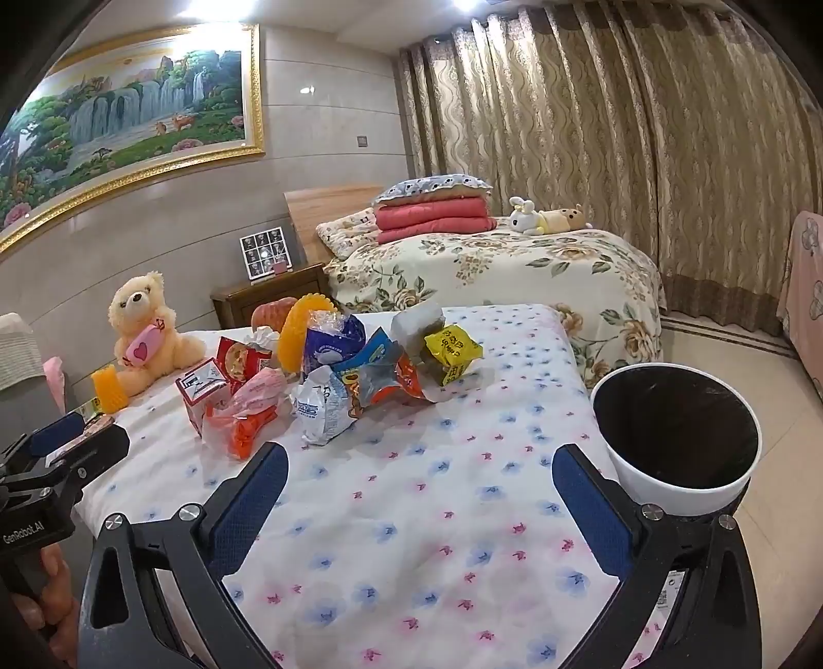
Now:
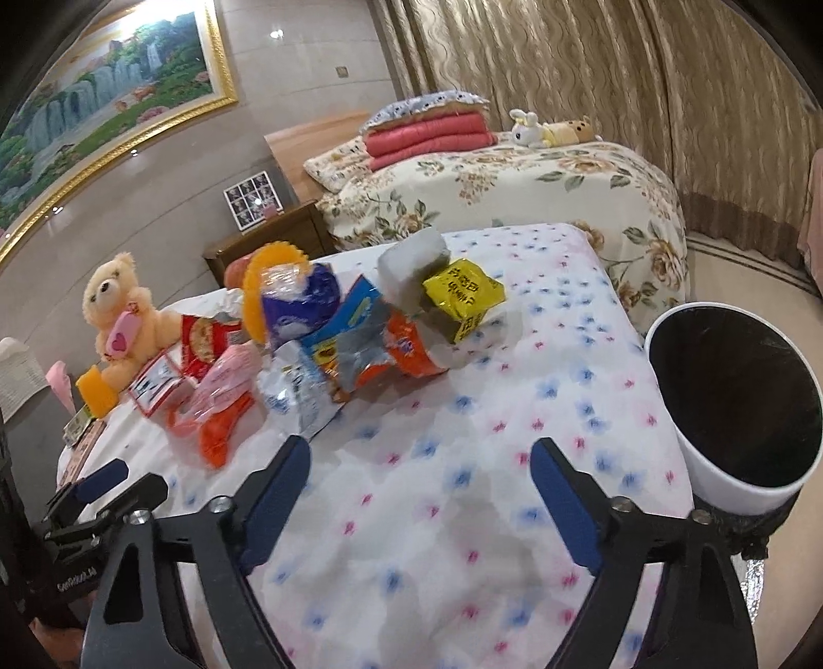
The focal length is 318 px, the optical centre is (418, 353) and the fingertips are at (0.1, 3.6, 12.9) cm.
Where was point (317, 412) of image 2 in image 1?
[336, 421]
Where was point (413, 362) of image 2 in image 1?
[413, 391]
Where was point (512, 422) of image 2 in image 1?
[480, 435]
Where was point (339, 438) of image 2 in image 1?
[350, 442]
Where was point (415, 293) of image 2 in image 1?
[417, 345]
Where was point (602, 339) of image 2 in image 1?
[553, 386]
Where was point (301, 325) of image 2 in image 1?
[337, 354]
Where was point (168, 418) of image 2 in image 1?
[207, 411]
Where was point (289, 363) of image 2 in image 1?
[318, 384]
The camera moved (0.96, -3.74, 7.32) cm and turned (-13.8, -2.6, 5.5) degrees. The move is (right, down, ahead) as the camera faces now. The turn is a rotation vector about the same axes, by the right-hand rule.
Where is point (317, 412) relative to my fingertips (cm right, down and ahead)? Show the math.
Same point in image 1: (336, 421)
Lens distortion: small
Corrected for the turn = (336, 421) rotated by (13.8, 2.6, -5.5) degrees = (356, 350)
Shift in y = 350 - 412 = -62 px
Pixels from centre = 350 - 353 = -3 px
Depth = (focal length * move down - pixels from centre * move ahead) / shift = (318 * (-3.74) - (-3) * 7.32) / (-62) = (-1189.32 - (-21.96)) / (-62) = -1167.36 / (-62) = 18.8 cm
Right of the camera: about -6.3 cm
Down from the camera: about 3.7 cm
Offset = (right, down, depth) - fingertips = (-6.3, 3.7, 18.8) - (0.1, 3.6, 12.9) = (-6.4, 0.1, 5.9) cm
Between the fingers? no
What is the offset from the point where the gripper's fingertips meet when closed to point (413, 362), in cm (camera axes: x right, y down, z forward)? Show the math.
Same point in image 1: (413, 391)
Lens distortion: small
Corrected for the turn = (413, 391) rotated by (13.8, 2.6, -5.5) degrees = (427, 314)
Shift in y = 314 - 362 = -48 px
Pixels from centre = 314 - 353 = -39 px
Depth = (focal length * move down - pixels from centre * move ahead) / shift = (318 * (-3.74) - (-39) * 7.32) / (-48) = (-1189.32 - (-285.48)) / (-48) = -903.84 / (-48) = 18.8 cm
Right of the camera = (x - centre x) * depth / focal length = (413 - 418) * 18.8 / 318 = -0.3 cm
Down from the camera = (y - centre y) * depth / focal length = (362 - 353) * 18.8 / 318 = 0.5 cm
Offset = (right, down, depth) - fingertips = (-0.3, 0.5, 18.8) - (0.1, 3.6, 12.9) = (-0.4, -3.1, 5.9) cm
Between the fingers? no
